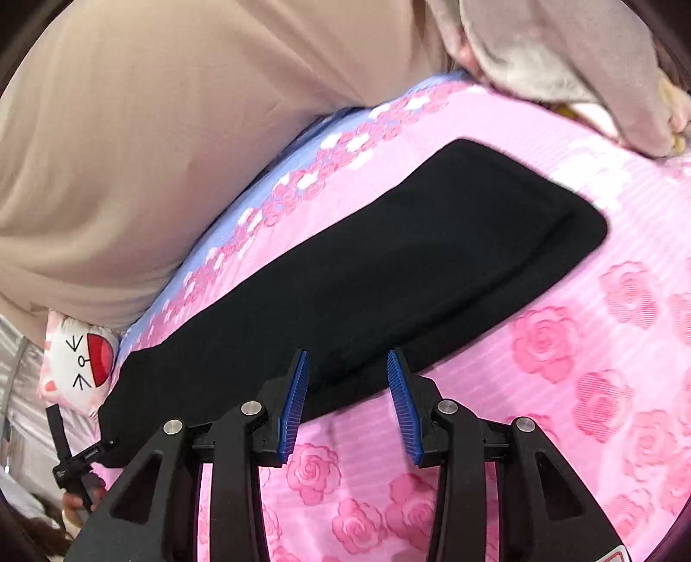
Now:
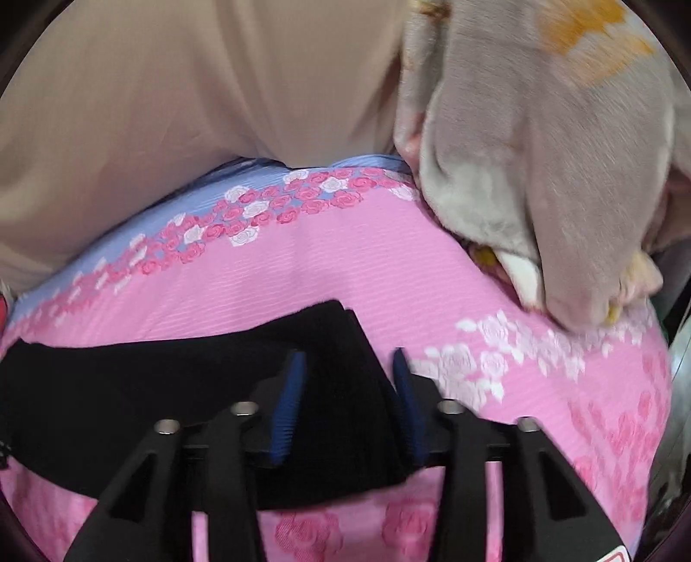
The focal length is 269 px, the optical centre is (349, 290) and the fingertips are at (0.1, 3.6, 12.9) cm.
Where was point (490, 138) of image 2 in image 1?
[519, 24]
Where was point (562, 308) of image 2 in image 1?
[638, 134]
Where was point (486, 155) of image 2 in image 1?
[524, 37]
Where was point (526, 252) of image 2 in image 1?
[591, 98]
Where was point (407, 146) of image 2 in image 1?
[462, 53]
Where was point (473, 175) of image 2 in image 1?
[523, 53]
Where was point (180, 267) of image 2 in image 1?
[308, 203]
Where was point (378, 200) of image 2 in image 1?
[460, 99]
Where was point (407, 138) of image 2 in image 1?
[458, 47]
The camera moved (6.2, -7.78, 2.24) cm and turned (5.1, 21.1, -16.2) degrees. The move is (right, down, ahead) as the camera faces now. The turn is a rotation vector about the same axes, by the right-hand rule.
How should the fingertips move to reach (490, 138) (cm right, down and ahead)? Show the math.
In image 1: (519, 24)
Lens distortion: too large to triangulate
Estimated depth ≈ 19.7 cm
Right of the camera ≈ 13.3 cm
Down from the camera ≈ -14.3 cm
From the fingertips = (right, down, depth) − fingertips = (13.3, -14.3, 19.7) − (0.1, 3.6, 12.9) = (13.2, -17.9, 6.8) cm
Between the fingers? no
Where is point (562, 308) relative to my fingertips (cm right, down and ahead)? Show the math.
In image 1: (638, 134)
Lens distortion: too large to triangulate
Estimated depth ≈ 19.0 cm
Right of the camera ≈ 19.8 cm
Down from the camera ≈ 1.6 cm
From the fingertips = (right, down, depth) − fingertips = (19.8, 1.6, 19.0) − (0.1, 3.6, 12.9) = (19.7, -2.0, 6.1) cm
Between the fingers? no
